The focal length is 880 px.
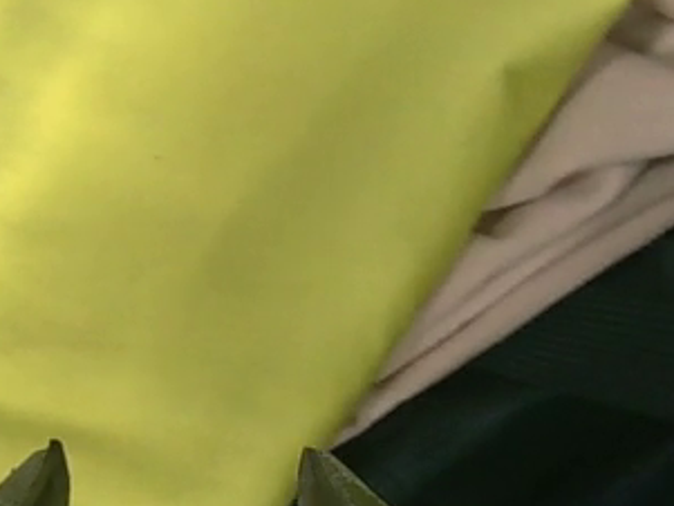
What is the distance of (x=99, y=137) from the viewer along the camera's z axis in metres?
0.215

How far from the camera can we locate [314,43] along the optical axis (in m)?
0.196

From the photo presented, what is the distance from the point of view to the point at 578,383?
0.189 m

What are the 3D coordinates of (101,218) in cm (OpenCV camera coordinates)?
(-5.8, -0.9, 21.3)

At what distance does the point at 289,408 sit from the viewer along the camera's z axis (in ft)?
0.643

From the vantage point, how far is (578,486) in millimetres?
189

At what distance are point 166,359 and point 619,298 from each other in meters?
0.100

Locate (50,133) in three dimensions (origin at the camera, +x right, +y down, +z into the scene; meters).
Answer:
(-0.073, -0.031, 0.220)

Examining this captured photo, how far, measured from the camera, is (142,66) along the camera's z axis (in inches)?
8.34

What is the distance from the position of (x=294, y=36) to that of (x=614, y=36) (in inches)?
2.57

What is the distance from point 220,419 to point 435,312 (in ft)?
0.179

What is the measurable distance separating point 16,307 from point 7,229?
0.068ft

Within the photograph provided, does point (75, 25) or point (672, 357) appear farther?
point (75, 25)

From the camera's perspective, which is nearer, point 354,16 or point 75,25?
point 354,16

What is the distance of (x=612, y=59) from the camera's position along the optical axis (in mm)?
191

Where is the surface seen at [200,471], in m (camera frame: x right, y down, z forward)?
(-0.032, 0.052, 0.202)

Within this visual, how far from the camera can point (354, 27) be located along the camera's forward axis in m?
0.194

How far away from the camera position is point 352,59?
19.3 centimetres

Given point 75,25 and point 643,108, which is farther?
point 75,25
